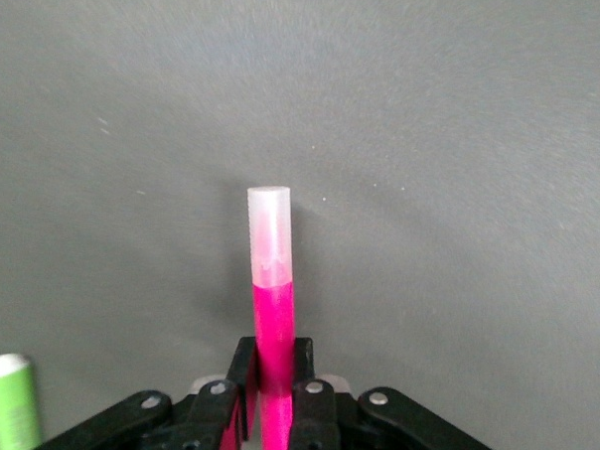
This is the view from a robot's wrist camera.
Please determine how far apart point (484, 346) and the pink marker at (273, 307) are.
Straight line: 4 inches.

Any idea how far point (119, 23) is from the green marker at (9, 404)?
Around 7 inches.

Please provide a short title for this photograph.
Robot Gripper at Work Over a Grey Surface

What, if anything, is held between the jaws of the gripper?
A bright pink marker with a translucent cap

Judging by depth only, is point (259, 287) nearer to the viewer than point (241, 78)? Yes or no?
Yes.

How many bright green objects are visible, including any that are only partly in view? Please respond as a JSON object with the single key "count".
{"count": 1}

For the green marker at (9, 404) and the pink marker at (273, 307), which is farther from the camera?
It's the green marker.

